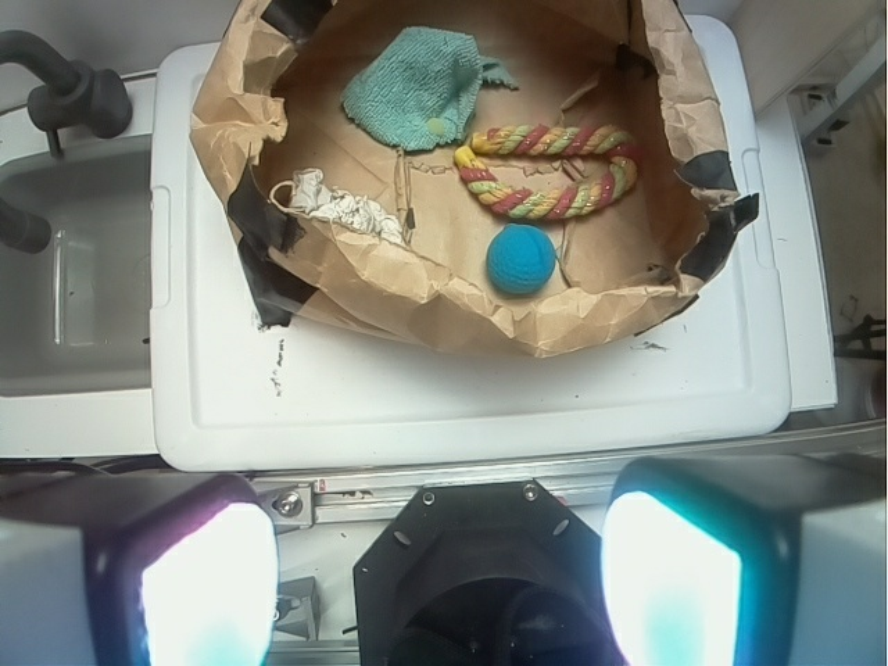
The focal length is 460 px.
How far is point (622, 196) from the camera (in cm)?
28.3
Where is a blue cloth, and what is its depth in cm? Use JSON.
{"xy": [414, 90], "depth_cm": 27.7}
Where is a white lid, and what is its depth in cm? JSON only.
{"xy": [472, 394], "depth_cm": 28.1}
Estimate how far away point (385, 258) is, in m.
0.183
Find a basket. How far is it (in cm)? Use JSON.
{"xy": [416, 286], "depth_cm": 18.2}
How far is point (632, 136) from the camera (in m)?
0.275
